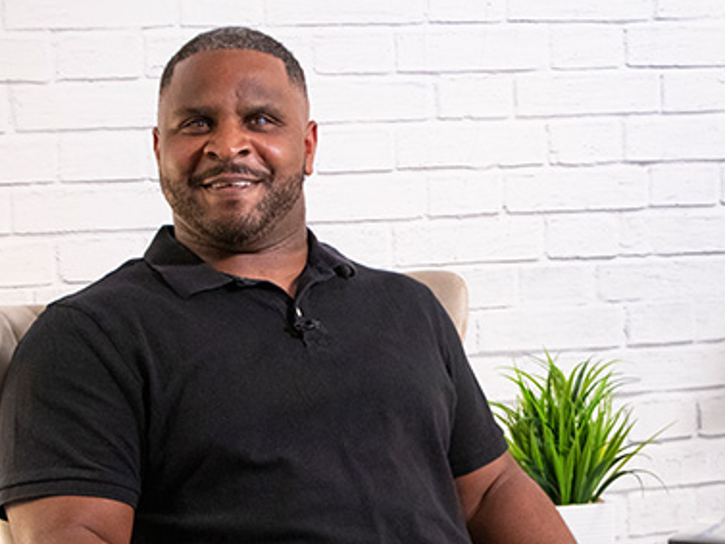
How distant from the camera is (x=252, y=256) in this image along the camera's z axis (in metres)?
1.87

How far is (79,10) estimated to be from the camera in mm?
2357

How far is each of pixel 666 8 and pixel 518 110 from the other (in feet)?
1.15

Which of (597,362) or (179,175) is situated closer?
(179,175)

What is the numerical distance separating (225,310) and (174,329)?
0.08 m

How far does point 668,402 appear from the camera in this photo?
2.63 meters

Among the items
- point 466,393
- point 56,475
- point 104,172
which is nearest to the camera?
point 56,475

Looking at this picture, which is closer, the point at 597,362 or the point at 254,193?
the point at 254,193

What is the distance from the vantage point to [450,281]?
7.05ft

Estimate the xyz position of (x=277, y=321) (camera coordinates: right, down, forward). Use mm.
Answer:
(-108, 64, 1753)

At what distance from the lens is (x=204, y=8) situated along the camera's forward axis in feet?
7.88

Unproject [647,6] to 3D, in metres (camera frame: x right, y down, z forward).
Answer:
(0.53, -0.50, 2.58)

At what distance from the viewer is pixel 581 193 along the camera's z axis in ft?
8.42

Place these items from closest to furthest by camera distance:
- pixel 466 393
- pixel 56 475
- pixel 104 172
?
pixel 56 475, pixel 466 393, pixel 104 172

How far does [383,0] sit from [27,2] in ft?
2.02

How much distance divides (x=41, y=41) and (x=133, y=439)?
0.97m

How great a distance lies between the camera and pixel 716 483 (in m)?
2.65

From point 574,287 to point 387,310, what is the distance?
2.58 feet

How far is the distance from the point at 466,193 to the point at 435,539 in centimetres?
93

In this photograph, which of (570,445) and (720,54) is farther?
(720,54)

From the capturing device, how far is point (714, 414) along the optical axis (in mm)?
2648

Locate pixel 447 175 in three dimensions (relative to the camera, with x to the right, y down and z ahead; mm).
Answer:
(154, -175, 2504)

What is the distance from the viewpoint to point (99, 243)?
238 cm
